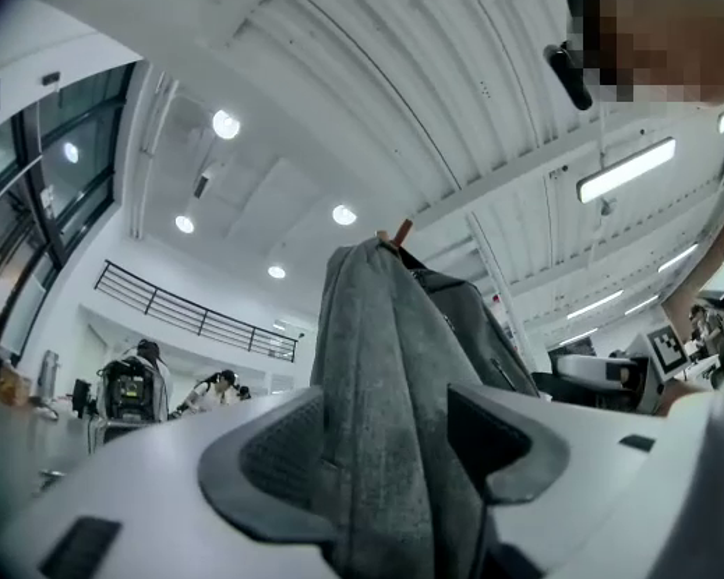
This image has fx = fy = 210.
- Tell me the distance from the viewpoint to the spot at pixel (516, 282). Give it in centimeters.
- about 260.3 cm
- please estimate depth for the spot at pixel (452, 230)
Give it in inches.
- about 73.5 in
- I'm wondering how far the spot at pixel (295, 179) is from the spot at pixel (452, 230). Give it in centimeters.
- about 263.5 cm
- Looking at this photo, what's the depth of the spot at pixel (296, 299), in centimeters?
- about 635.2 cm
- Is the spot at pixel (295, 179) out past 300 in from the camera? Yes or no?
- no
